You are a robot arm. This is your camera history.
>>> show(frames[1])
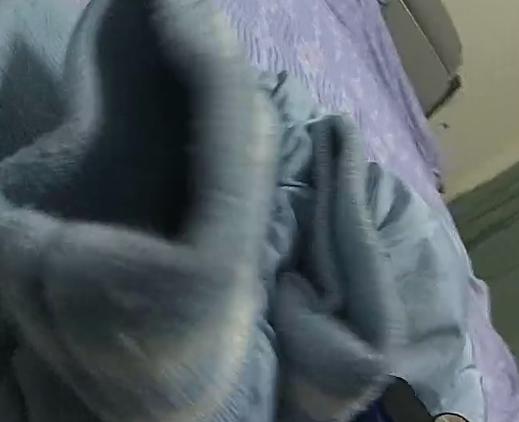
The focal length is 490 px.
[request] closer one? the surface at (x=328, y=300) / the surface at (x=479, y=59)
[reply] surface at (x=328, y=300)
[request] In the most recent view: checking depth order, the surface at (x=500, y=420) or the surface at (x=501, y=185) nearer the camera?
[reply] surface at (x=500, y=420)
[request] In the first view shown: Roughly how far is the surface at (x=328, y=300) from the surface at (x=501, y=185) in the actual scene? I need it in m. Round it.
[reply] 2.50
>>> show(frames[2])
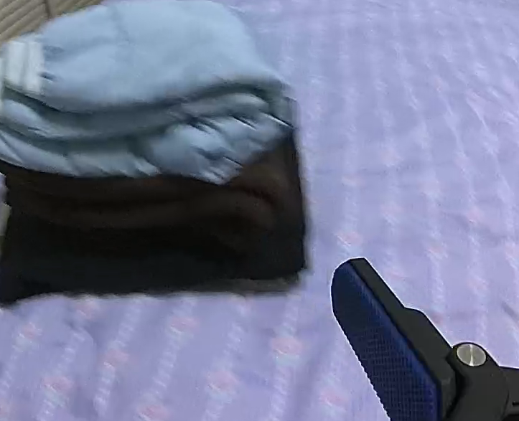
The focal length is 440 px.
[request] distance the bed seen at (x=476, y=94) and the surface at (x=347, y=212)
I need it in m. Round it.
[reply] 0.34
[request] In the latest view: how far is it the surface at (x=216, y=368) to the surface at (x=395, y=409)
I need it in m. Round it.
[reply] 0.32
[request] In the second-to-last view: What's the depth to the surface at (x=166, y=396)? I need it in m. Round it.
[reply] 0.07
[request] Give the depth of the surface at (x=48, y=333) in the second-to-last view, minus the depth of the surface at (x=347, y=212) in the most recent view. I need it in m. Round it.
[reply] -0.43
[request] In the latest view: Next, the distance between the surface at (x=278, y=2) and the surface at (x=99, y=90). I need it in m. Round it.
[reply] 0.68
